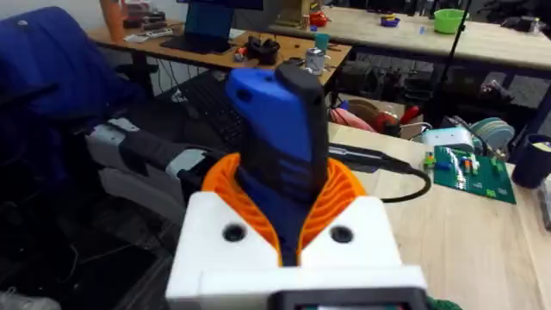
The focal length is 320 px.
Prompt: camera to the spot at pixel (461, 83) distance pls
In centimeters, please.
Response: 255.0 centimeters

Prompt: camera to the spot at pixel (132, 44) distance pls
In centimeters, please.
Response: 183.4 centimeters

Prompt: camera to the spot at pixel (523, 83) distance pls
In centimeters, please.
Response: 351.3 centimeters

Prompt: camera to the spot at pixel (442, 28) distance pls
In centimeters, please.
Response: 238.6 centimeters

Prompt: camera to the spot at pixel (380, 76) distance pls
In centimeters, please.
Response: 312.7 centimeters

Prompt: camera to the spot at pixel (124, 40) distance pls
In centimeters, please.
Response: 190.4 centimeters

